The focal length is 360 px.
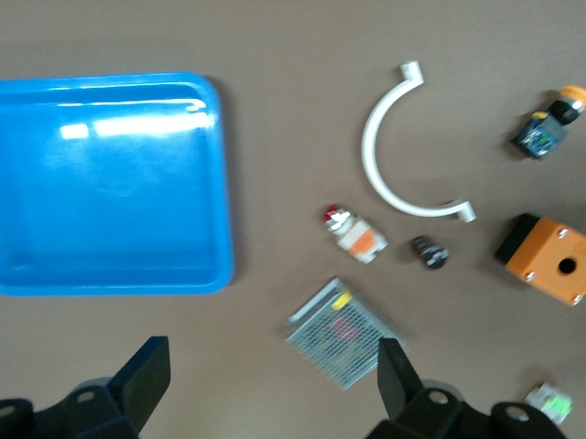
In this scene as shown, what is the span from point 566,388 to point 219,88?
62.4 centimetres

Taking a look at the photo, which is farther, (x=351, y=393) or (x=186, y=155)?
(x=351, y=393)

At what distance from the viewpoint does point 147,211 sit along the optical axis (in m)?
0.455

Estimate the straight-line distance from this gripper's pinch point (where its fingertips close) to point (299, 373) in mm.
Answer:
381

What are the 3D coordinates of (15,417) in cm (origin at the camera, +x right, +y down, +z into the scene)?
(-7.5, 5.2, 9.4)

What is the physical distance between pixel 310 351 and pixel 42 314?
1.260 feet

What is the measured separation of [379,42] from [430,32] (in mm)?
57

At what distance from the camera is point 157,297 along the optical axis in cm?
48.7

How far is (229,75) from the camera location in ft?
1.345

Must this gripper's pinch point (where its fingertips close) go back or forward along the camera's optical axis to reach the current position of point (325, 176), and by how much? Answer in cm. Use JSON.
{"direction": "forward", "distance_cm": 27.2}

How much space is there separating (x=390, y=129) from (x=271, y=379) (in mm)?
382

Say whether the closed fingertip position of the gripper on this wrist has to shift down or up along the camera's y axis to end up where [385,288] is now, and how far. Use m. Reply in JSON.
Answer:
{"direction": "down", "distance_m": 0.025}

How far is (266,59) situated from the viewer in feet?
1.327

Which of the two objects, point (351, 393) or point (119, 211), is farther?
point (351, 393)

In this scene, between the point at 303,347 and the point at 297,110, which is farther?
the point at 303,347

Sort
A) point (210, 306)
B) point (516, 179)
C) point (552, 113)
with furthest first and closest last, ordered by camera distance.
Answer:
point (210, 306)
point (516, 179)
point (552, 113)

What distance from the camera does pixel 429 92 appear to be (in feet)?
1.336

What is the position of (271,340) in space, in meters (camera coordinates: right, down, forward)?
(-0.034, 0.165, 0.499)

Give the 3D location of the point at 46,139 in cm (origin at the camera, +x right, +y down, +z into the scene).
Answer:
(-30.9, -10.4, 43.5)

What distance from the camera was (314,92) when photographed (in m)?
0.412

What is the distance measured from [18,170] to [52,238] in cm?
9.4

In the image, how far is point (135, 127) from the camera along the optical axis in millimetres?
428

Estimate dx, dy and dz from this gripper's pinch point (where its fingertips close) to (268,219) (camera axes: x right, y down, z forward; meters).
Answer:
(-0.024, -0.067, 0.289)

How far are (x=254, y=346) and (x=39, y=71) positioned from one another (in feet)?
1.437

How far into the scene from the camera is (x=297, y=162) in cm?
43.3

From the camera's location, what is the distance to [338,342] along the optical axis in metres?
0.452

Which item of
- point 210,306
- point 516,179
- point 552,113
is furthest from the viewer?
point 210,306
